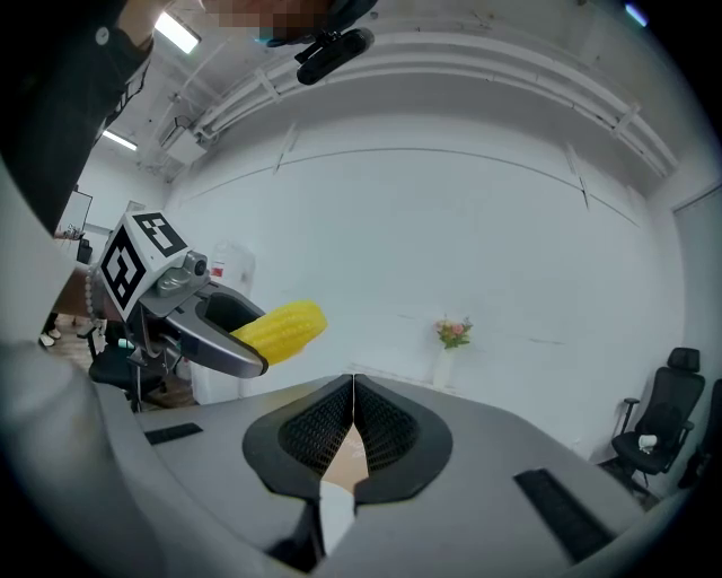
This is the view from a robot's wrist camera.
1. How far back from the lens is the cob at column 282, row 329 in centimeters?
I'd estimate 14.3 cm.
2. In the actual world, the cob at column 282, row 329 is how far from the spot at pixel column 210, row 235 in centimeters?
Close to 203.3 cm.
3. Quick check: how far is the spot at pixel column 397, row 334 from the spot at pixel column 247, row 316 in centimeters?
Close to 72.7 cm.
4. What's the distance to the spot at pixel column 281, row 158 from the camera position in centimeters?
118.5 cm from the camera.
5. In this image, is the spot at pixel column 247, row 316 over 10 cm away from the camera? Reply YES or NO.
YES.
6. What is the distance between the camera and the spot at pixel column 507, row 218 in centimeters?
I'd estimate 68.5 cm.
